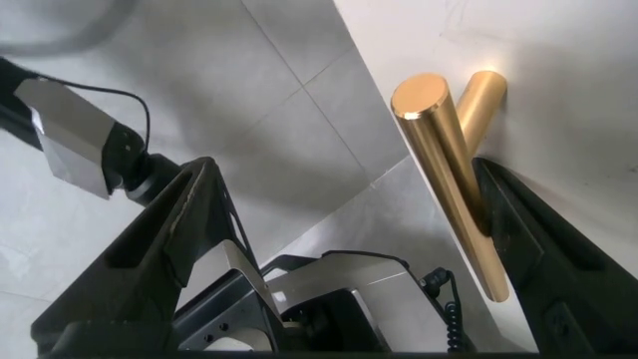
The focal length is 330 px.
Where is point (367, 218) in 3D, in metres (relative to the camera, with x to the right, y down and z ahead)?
(0.134, 0.107, 0.899)

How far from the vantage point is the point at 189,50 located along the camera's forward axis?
0.562 m

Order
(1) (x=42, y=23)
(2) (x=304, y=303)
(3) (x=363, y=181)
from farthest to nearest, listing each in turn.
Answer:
(3) (x=363, y=181) > (2) (x=304, y=303) > (1) (x=42, y=23)

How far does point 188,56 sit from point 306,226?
0.579m

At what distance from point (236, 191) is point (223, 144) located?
14.8cm

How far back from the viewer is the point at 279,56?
608 mm

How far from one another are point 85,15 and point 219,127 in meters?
0.275

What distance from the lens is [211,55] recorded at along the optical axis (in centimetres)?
57.5

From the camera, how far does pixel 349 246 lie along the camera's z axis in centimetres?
88.8

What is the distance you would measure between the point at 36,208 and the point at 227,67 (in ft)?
1.644

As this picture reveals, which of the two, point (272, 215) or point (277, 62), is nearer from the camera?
point (277, 62)

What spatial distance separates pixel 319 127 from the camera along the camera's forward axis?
0.732 meters

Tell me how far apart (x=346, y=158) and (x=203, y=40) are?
1.371ft

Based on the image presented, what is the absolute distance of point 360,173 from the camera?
878mm

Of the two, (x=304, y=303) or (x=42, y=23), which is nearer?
(x=42, y=23)

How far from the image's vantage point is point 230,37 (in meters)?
0.566

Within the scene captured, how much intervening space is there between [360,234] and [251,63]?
51.6cm

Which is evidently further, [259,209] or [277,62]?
[259,209]

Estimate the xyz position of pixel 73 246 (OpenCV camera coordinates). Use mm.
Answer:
(-572, 156, 766)

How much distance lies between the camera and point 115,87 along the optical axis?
582mm

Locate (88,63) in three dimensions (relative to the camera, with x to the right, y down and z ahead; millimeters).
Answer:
(-381, -194, 544)

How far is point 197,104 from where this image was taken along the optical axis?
2.081 feet

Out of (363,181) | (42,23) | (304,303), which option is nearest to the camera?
(42,23)
